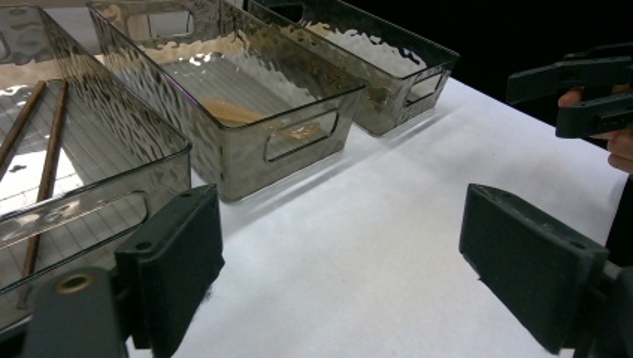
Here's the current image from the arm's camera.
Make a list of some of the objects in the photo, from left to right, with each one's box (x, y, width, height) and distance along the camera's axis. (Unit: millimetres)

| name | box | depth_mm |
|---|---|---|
| brown wooden chopstick | [0, 81, 46, 99] | 260 |
| clear gray plastic bin | [0, 6, 191, 325] | 276 |
| brown wooden chopstick | [18, 82, 49, 227] | 252 |
| clear gray plastic bin | [88, 0, 275, 201] | 378 |
| clear gray plastic bin | [246, 0, 212, 136] | 477 |

